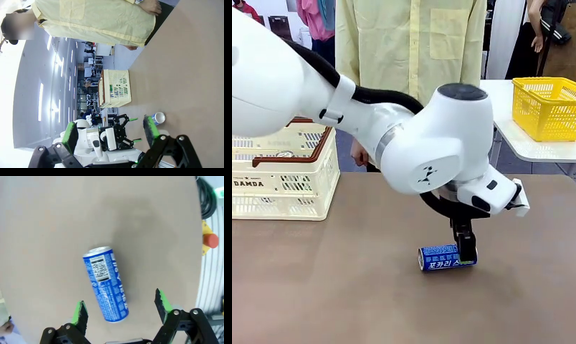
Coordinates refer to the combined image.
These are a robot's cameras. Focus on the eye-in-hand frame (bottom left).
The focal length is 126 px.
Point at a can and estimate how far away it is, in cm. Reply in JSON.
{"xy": [105, 281], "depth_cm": 20.1}
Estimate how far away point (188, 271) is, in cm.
23.4
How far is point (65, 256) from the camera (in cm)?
25.5
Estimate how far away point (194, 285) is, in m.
0.239
